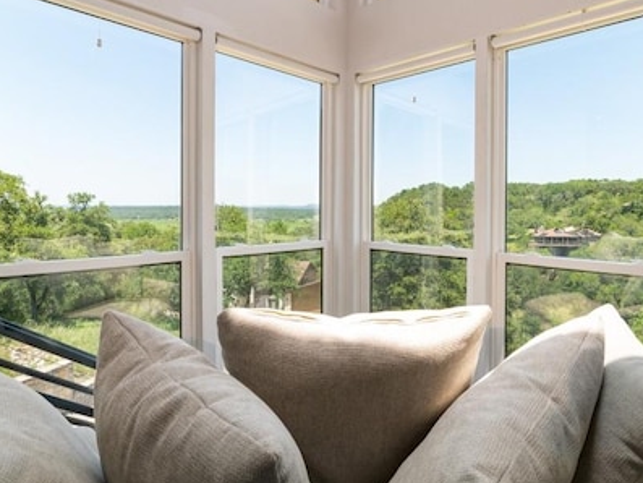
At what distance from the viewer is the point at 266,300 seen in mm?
2594

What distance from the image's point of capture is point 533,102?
2.00m

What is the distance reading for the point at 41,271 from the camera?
1.87 meters

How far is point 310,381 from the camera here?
1012mm

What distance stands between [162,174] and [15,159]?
553 millimetres

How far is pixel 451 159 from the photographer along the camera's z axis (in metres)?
2.35

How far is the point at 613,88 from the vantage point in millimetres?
1729

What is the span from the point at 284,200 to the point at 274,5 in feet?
3.46

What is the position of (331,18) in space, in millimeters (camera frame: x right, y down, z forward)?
(69, -1350, 2668)

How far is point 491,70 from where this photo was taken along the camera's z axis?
6.86 feet

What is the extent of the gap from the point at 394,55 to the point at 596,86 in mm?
1104

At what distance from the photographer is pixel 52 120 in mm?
1881

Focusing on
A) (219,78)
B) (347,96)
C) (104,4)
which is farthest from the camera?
(347,96)

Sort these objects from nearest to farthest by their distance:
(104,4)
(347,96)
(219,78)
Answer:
(104,4) → (219,78) → (347,96)

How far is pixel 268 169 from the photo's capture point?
257 centimetres

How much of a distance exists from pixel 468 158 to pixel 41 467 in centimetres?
209

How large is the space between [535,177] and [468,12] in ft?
2.90

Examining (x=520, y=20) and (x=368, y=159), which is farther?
(x=368, y=159)

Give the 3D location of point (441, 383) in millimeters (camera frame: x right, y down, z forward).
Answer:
(274, 316, 1007)

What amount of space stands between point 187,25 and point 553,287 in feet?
6.76

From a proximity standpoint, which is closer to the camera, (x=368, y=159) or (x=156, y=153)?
(x=156, y=153)

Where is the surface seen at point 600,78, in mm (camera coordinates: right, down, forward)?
(1190, -694, 1765)

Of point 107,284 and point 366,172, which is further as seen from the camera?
point 366,172
